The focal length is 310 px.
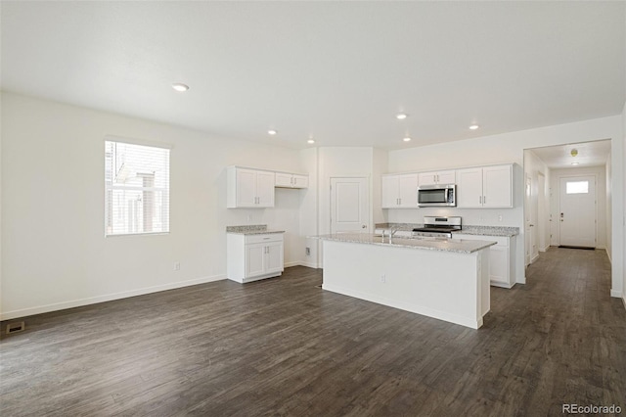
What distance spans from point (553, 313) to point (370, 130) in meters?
3.70

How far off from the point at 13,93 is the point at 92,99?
0.84 meters

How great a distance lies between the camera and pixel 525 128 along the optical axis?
5.20 metres

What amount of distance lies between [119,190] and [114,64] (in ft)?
7.33

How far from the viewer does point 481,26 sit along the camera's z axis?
229 cm

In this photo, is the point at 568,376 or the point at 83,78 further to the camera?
the point at 83,78

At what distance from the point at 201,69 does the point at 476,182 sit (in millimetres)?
4977

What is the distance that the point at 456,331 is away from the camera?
3320mm

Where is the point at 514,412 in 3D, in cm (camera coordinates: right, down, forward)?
(132, 133, 200)

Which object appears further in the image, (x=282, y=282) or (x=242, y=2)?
(x=282, y=282)

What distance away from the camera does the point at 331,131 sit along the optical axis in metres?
5.48

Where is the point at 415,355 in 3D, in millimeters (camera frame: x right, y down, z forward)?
(927, 1335, 2775)

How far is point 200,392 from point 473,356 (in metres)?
2.33

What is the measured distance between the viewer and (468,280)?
3.48 m

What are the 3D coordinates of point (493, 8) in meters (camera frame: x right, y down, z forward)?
(1.23, -1.36, 2.08)

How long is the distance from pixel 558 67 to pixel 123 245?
576cm

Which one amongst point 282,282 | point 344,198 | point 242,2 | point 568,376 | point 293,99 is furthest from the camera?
point 344,198

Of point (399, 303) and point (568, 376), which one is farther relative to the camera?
point (399, 303)

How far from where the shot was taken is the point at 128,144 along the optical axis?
15.4 ft

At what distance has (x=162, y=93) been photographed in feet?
12.0

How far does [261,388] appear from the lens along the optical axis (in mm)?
2291

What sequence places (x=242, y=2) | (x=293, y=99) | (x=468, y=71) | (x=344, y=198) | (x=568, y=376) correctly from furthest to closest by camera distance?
(x=344, y=198), (x=293, y=99), (x=468, y=71), (x=568, y=376), (x=242, y=2)

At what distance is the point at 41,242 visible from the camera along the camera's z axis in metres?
3.90
